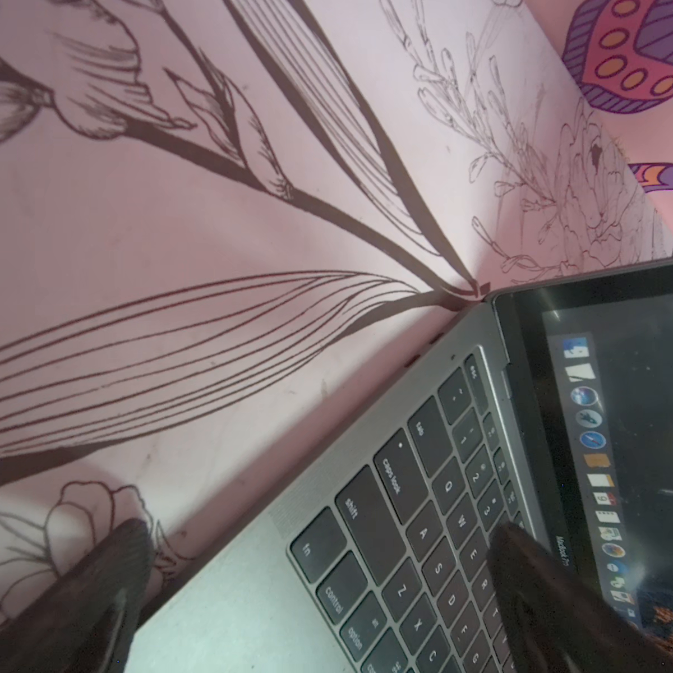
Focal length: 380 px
How far left or right should I steer the arm to line up with the laptop @ column 640, row 410 (centimeters)? Positive means right. +12.7
find the forward offset of the laptop @ column 640, row 410 from the fingertips along the tool axis
Use centimeters. 5.8
